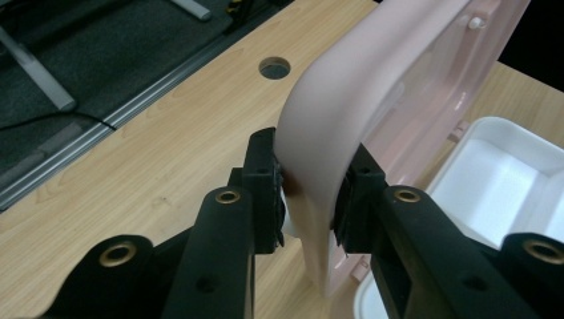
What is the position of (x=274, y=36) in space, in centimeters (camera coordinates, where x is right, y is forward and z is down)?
(-1.0, 48.1, -20.5)

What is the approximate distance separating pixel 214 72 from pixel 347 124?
40.1cm

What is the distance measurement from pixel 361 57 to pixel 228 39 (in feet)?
4.944

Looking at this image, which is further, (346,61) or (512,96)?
(512,96)

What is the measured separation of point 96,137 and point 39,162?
0.212m

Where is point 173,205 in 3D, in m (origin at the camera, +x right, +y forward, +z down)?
(-0.126, 0.339, 0.055)

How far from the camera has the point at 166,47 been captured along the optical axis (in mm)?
1394

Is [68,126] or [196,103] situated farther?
[68,126]

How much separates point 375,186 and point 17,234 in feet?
1.325

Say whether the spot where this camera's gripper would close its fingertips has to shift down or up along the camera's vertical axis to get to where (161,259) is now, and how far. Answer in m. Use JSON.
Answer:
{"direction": "down", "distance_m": 0.017}

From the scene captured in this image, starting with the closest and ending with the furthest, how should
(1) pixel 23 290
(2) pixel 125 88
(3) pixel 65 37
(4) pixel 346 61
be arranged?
(4) pixel 346 61, (1) pixel 23 290, (2) pixel 125 88, (3) pixel 65 37

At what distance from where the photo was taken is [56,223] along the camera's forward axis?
12.81 inches

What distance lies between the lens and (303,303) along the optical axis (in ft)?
0.956

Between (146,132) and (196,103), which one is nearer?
(146,132)

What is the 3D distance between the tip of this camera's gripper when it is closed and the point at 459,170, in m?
0.325

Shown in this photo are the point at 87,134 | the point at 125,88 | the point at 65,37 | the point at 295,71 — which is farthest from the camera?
the point at 65,37

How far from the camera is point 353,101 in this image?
78 millimetres

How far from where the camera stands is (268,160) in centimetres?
9.4

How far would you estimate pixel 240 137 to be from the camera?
1.268 feet

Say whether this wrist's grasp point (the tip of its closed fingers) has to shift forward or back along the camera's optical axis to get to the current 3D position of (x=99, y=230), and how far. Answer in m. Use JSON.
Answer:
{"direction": "forward", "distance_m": 0.210}

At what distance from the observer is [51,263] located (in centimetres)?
30.5

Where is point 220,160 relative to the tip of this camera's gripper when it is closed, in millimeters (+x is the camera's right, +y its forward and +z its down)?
(-88, 256, -5)

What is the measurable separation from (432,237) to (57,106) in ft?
4.827

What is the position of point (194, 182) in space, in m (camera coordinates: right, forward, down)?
(-0.105, 0.353, 0.029)

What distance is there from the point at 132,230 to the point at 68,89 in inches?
49.40

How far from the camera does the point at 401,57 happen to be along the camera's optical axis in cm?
7.9

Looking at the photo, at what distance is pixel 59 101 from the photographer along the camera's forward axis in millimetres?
1178
